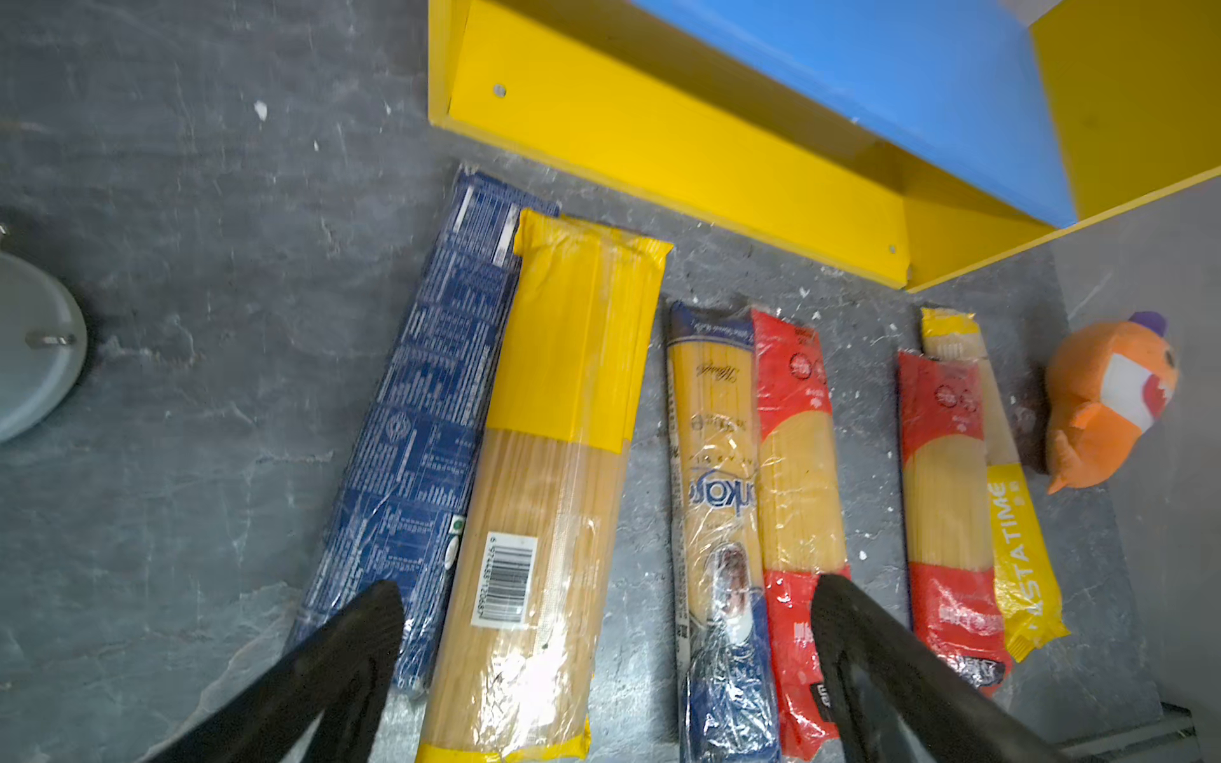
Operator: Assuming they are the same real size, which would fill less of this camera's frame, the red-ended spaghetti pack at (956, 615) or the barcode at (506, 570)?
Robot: the red-ended spaghetti pack
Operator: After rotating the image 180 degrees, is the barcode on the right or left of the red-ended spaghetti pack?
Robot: right
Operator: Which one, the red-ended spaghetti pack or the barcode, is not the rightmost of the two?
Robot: the barcode
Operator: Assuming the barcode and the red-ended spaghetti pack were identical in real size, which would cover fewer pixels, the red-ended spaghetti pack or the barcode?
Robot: the red-ended spaghetti pack
